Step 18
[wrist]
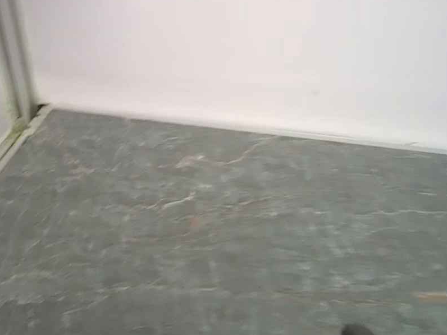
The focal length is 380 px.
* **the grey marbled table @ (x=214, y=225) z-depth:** 37.2cm.
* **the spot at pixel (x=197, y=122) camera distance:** 49.5cm.
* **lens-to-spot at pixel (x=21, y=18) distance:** 44.1cm.
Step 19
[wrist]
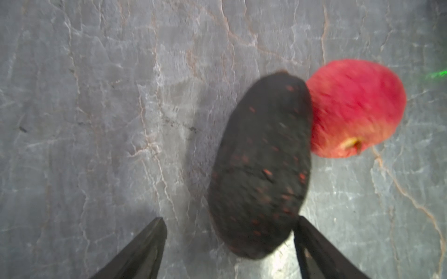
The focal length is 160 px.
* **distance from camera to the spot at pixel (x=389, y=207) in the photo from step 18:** 42.0cm.
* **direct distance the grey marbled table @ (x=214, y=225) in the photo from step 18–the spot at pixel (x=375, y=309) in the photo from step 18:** 13.9cm.
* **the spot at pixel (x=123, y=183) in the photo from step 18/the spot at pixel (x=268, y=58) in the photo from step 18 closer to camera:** The spot at pixel (x=123, y=183) in the photo from step 18.
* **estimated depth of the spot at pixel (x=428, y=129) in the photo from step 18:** 51.6cm.
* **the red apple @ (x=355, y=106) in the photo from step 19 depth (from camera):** 8.4cm.
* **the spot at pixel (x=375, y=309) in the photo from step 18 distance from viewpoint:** 33.2cm.
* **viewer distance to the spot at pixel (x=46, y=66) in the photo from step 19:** 11.3cm.
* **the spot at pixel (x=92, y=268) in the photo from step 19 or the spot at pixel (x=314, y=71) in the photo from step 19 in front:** The spot at pixel (x=92, y=268) in the photo from step 19.
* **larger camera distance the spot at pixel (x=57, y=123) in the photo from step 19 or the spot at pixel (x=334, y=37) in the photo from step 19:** The spot at pixel (x=334, y=37) in the photo from step 19.
